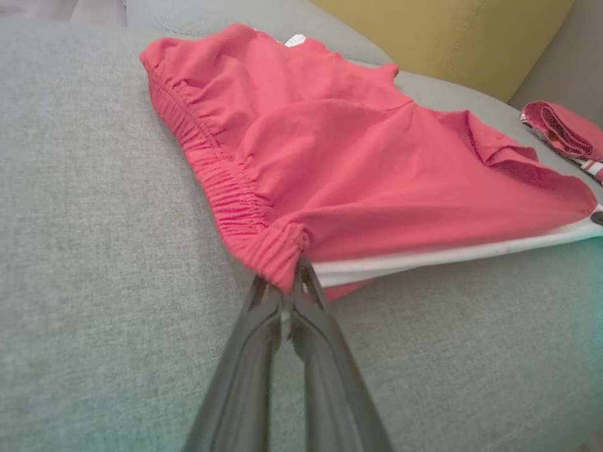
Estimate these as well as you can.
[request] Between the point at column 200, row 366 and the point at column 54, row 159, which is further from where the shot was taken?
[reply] It would be the point at column 54, row 159.
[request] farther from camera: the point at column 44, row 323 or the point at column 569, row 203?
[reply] The point at column 569, row 203 lies farther out.
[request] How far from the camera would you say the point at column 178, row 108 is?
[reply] 6.5 inches, roughly.
